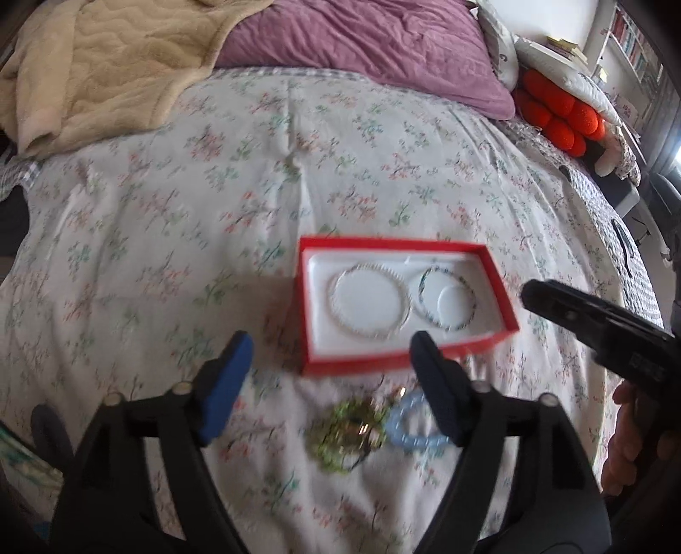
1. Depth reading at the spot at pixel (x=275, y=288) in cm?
22.1 centimeters or so.
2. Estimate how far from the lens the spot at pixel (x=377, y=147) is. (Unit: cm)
Close to 33.5 centimeters.
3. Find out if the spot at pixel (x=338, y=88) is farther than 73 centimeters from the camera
no
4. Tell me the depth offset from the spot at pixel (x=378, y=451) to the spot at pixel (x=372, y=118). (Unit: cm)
17.5 centimeters.
